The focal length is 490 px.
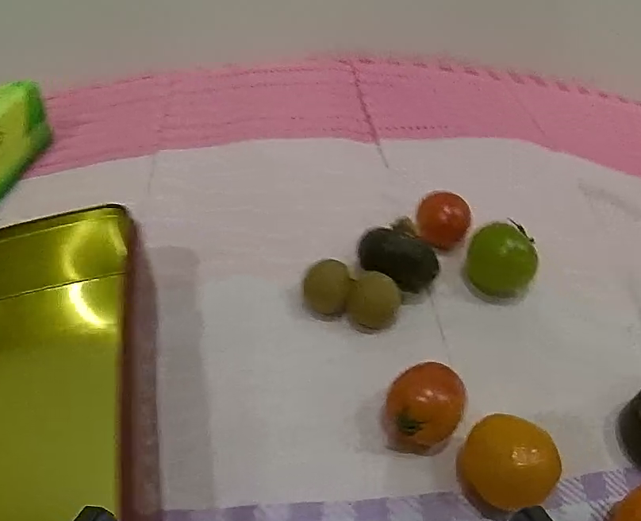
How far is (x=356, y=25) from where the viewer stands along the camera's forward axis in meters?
0.419

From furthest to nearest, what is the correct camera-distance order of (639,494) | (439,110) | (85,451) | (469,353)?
(439,110) > (469,353) > (85,451) > (639,494)

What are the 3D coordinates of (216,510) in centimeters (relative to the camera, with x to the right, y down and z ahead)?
(-4.0, 9.3, 16.5)

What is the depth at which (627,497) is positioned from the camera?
0.502ft

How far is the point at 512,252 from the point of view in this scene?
9.09 inches

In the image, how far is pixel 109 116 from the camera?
38.2 cm

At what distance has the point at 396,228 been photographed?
0.774 feet

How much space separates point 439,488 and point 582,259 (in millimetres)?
176

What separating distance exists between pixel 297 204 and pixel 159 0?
0.262 metres

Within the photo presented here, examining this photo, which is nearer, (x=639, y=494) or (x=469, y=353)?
(x=639, y=494)

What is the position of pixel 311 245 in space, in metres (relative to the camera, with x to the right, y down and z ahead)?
(-0.005, -0.009, 0.267)

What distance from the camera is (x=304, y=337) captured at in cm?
22.4

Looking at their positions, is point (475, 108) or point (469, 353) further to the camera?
point (475, 108)

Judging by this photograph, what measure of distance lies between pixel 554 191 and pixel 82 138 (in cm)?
36.0

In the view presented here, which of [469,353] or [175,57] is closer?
[469,353]

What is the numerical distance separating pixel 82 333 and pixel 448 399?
0.572 ft

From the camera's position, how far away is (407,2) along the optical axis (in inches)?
15.92

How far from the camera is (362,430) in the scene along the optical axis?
192mm

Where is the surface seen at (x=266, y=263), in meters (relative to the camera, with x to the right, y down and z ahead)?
(-0.028, 0.001, 0.257)

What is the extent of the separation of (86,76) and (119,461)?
16.49 inches

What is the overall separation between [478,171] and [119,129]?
0.900 ft

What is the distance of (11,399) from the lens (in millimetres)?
194

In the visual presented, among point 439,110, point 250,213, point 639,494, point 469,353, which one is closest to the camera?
point 639,494
